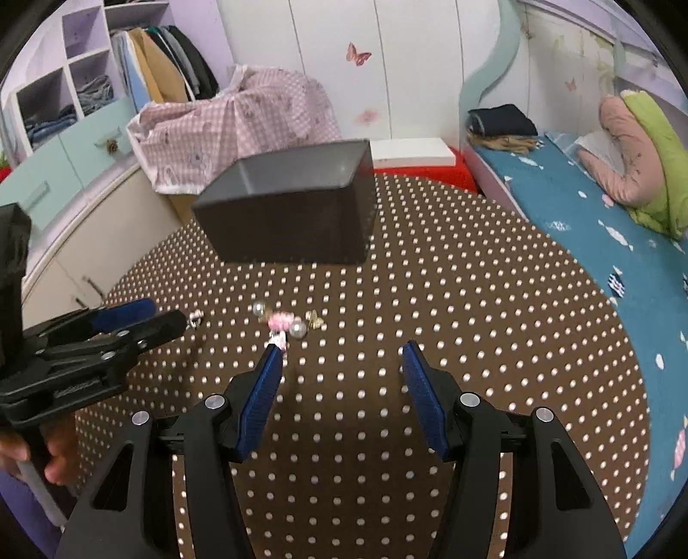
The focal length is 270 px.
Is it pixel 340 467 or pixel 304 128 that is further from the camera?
pixel 304 128

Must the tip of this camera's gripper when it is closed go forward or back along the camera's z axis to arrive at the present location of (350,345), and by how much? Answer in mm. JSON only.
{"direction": "forward", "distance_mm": 28}

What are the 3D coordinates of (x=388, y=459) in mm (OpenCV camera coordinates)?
(24, 85, 109)

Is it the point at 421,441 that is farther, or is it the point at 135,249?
the point at 135,249

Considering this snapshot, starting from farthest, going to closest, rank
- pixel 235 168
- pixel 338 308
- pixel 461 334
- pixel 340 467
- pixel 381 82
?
pixel 381 82, pixel 235 168, pixel 338 308, pixel 461 334, pixel 340 467

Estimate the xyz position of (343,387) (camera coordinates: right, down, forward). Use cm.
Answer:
(0.3, 5.6, 14.0)

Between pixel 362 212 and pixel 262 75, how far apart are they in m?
1.19

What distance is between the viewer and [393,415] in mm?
124

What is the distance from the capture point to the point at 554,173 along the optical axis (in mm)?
757

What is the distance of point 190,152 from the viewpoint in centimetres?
64.8

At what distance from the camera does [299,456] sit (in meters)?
0.12

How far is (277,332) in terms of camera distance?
16.8 cm

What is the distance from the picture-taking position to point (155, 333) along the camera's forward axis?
126 mm

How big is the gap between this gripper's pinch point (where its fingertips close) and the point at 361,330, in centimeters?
3.7

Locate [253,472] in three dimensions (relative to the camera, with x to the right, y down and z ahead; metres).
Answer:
(-0.046, 0.100, 0.113)

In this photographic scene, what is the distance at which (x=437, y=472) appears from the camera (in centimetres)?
9.9

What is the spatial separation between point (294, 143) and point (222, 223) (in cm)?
77.9

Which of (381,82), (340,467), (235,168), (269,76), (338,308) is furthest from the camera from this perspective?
(381,82)

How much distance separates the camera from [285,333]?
171 mm

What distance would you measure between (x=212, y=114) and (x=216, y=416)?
0.78 metres

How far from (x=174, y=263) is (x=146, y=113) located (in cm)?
80.2

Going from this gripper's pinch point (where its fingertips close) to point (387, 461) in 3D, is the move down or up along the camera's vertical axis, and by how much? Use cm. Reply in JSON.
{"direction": "down", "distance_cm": 4.9}

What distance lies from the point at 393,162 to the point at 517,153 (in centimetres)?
59.2

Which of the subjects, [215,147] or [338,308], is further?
[215,147]

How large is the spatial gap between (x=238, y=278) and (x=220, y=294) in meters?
0.02

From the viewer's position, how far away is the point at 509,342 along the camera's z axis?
135 mm

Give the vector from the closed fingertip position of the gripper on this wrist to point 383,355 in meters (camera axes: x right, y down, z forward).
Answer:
(0.025, 0.003, 0.019)
